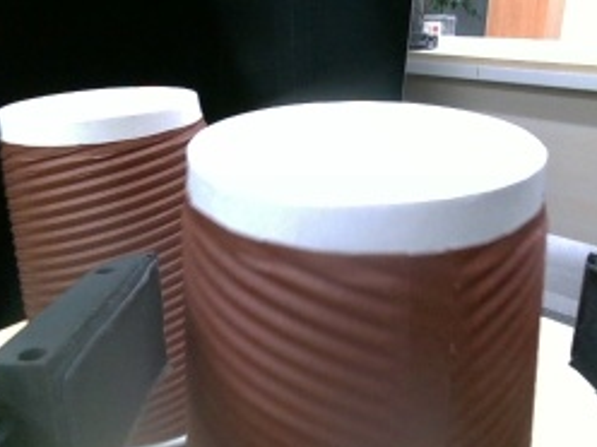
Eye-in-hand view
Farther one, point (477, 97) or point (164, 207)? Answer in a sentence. In this photo, of point (477, 97) and point (164, 207), the more distant one is point (477, 97).
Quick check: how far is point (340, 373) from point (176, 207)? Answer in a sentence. Between point (340, 373) and point (176, 207), the distance is 10.4 cm.
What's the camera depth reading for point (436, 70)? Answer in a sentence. From the look of it, point (436, 70) is 164.3 cm from the camera.
